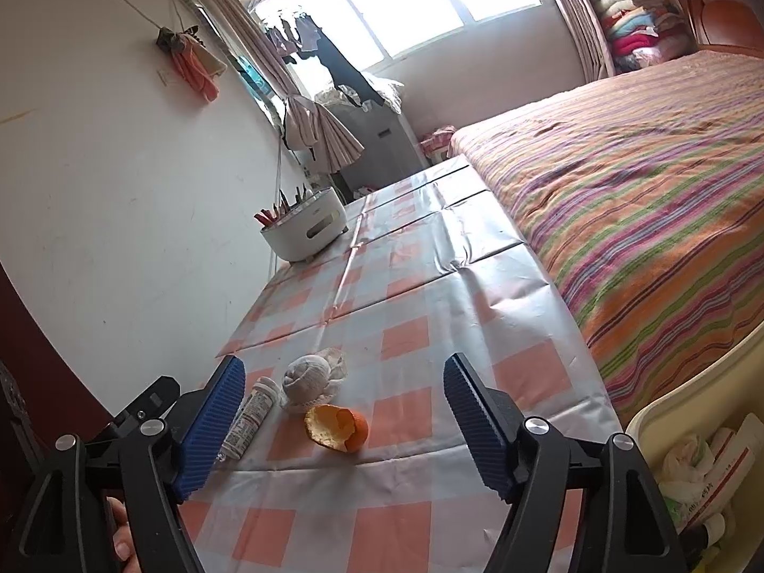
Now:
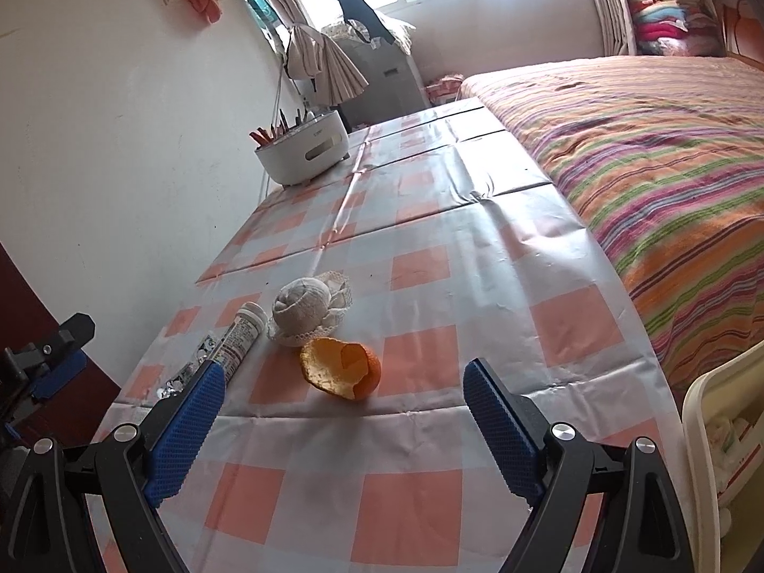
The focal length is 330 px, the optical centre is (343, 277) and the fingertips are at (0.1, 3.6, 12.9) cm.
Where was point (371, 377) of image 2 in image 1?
[358, 434]
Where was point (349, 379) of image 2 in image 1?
[344, 436]
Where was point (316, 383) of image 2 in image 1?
[318, 441]
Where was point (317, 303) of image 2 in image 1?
[318, 377]
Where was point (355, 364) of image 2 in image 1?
[348, 425]
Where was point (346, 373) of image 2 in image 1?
[342, 432]
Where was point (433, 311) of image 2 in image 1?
[414, 377]
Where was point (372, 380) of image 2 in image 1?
[359, 437]
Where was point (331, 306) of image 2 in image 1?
[331, 377]
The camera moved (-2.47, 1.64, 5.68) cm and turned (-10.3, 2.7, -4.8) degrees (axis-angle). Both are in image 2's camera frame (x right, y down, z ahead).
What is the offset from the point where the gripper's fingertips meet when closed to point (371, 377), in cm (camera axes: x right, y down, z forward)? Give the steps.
Same point in image 1: (358, 434)
Lens distortion: small
Without the rotation = (358, 434) rotated by (10.3, -2.7, 4.8) degrees = (332, 366)
Parallax in x = 332 − 371 = -39 px
Pixels from centre = 332 − 343 = -11 px
Depth = (focal length × move right − pixels from centre × move ahead) / parallax = (330 × (-2.47) − (-11) × 5.68) / (-39) = (-815.1 − (-62.48)) / (-39) = -752.62 / (-39) = 19.3 cm
Right of the camera ≈ 1.7 cm
Down from the camera ≈ 6.0 cm
From the fingertips = (right, down, depth) − fingertips = (1.7, 6.0, 19.3) − (0.1, 3.6, 12.9) = (1.6, 2.4, 6.4) cm
Between the fingers? no
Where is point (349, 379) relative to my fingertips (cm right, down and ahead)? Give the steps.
Same point in image 1: (344, 436)
Lens distortion: too large to triangulate
Depth by eye ≈ 19.8 cm
Right of the camera ≈ 0.4 cm
Down from the camera ≈ 6.3 cm
From the fingertips = (right, down, depth) − fingertips = (0.4, 6.3, 19.8) − (0.1, 3.6, 12.9) = (0.3, 2.7, 6.9) cm
Between the fingers? no
